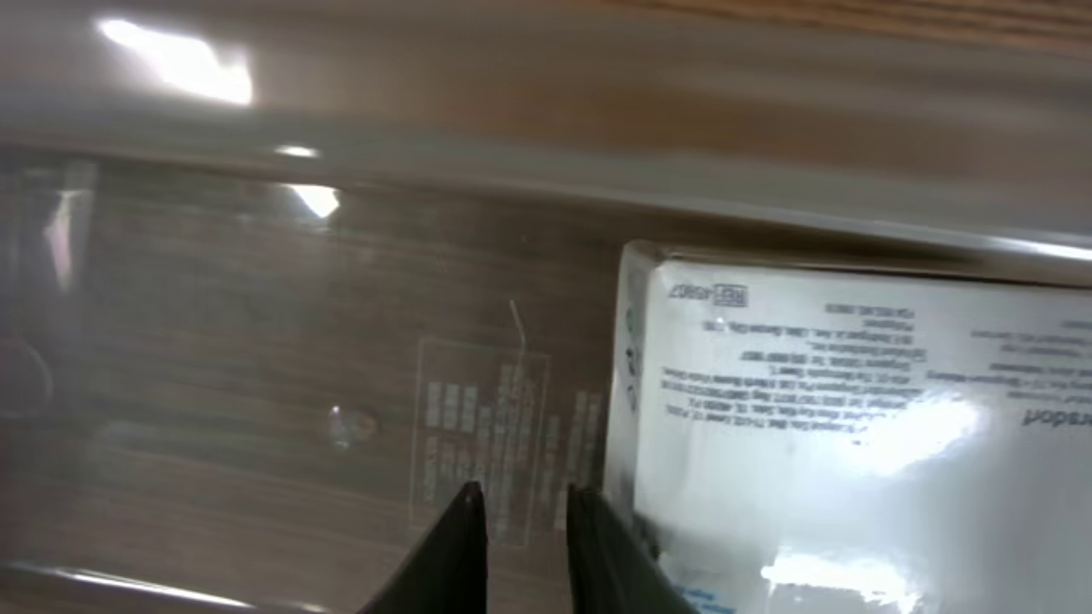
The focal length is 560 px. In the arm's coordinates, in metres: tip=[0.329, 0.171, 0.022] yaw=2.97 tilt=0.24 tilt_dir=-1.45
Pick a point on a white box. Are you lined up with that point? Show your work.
White box: at (847, 476)
Spot straight below the gripper: (552, 423)
Offset right in the picture ≈ 0.046 m
Offset up in the picture ≈ 0.012 m (measured in the arm's xy plane; from this camera angle, the point appears below the landing spot)
Picture right, in the arm's axes = (cos(yaw), sin(yaw)) = (cos(2.97), sin(2.97)) = (-0.985, 0.171)
Picture up, in the arm's axes = (-sin(yaw), cos(yaw)) = (-0.171, -0.985)
Move = offset right * picture right + offset up * picture up = 0.046 * (-0.985, 0.171) + 0.012 * (-0.171, -0.985) = (-0.047, -0.004) m
New position = tip + move = (0.329, 0.171) + (-0.047, -0.004) = (0.282, 0.167) m
Length of the move = sqrt((-0.047)^2 + (-0.004)^2) = 0.047 m
Lined up (within 0.02 m)? 0.047 >= 0.02, so no
